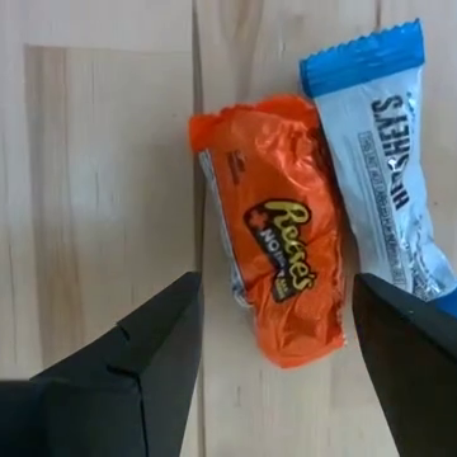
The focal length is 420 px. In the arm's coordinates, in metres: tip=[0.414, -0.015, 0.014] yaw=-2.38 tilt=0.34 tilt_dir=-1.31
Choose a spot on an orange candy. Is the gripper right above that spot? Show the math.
Orange candy: pixel (259, 140)
Spot straight below the gripper: (287, 294)
Offset right in the image ~ -0.008 m
Offset up in the image ~ 0.041 m
Image right, in the arm's axes = (cos(yaw), sin(yaw)) = (cos(-2.38), sin(-2.38)) = (-0.724, -0.690)
Image up, in the arm's axes = (-sin(yaw), cos(yaw)) = (0.690, -0.724)
Move = offset right * image right + offset up * image up = -0.008 * (-0.724, -0.690) + 0.041 * (0.690, -0.724) = (0.034, -0.024) m
New position = tip + move = (0.414, -0.015) + (0.034, -0.024) = (0.448, -0.039) m
Distance to move = sqrt(0.034**2 + (-0.024)**2) = 0.042 m
Lined up (within 0.02 m)? 0.042 >= 0.02, so no
